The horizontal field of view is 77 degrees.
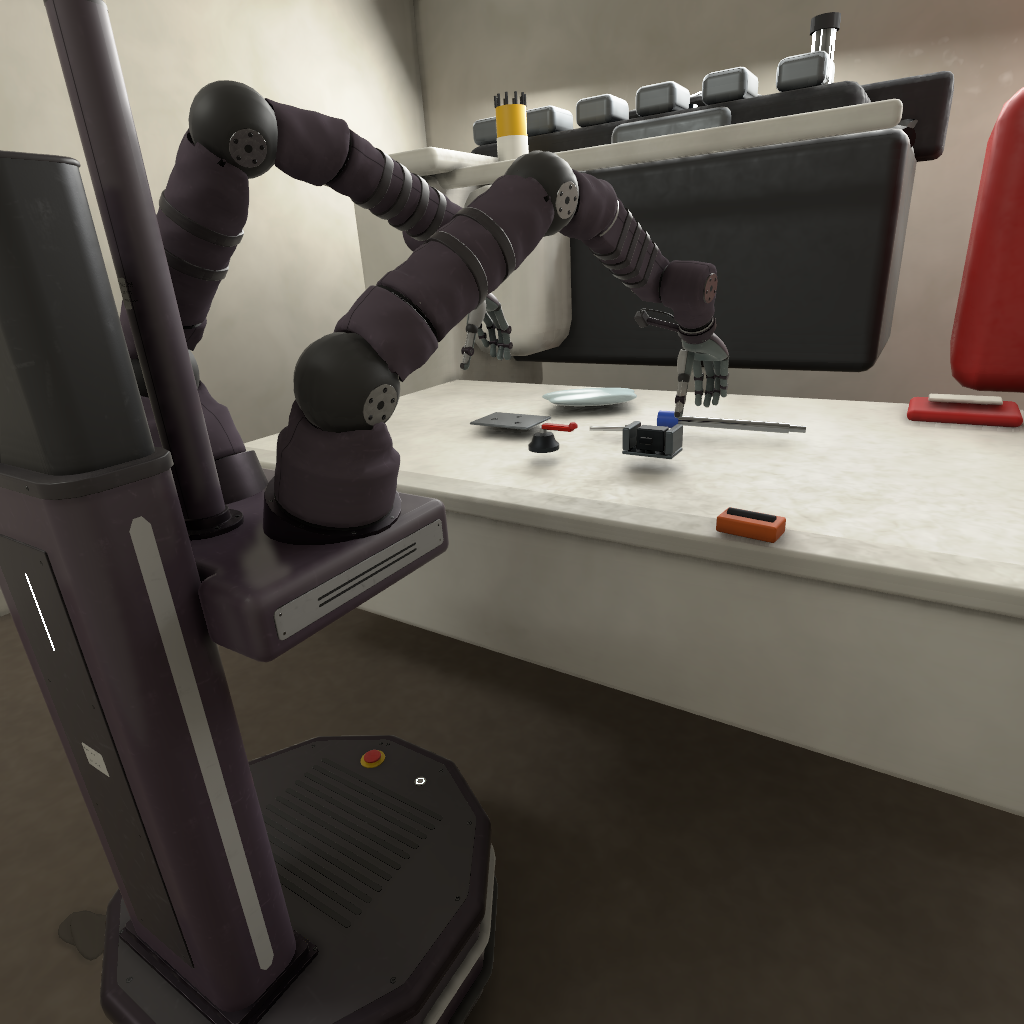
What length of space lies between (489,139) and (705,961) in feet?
9.573

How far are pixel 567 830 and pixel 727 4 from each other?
11.500ft

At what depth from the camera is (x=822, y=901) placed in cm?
119.6

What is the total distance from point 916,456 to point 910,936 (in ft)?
2.944

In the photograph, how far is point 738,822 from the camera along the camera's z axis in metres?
1.371

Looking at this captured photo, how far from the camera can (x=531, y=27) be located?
3426mm

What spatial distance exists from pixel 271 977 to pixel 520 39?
13.608 feet

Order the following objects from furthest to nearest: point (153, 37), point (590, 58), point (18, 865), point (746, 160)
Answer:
point (590, 58) → point (153, 37) → point (746, 160) → point (18, 865)

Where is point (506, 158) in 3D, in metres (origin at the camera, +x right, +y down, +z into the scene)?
(-0.021, -1.336, 2.416)

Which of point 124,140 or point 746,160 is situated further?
point 746,160

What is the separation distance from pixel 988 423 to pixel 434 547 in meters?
1.397

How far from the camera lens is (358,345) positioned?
2.233ft

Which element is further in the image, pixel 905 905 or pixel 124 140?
pixel 905 905

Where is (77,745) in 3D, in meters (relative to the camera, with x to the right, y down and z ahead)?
(-0.514, 0.276, 0.756)

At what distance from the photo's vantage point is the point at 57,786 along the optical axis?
159.0 centimetres

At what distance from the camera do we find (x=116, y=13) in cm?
246.7

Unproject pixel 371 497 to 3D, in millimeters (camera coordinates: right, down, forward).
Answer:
(-162, -17, 739)

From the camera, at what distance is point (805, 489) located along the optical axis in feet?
3.903

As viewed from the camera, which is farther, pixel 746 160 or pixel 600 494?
pixel 746 160

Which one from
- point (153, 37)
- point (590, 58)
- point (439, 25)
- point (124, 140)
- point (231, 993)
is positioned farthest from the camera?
point (439, 25)

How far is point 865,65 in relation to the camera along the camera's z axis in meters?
2.751

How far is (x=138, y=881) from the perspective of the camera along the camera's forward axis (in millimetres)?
816

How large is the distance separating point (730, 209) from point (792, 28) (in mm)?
1383
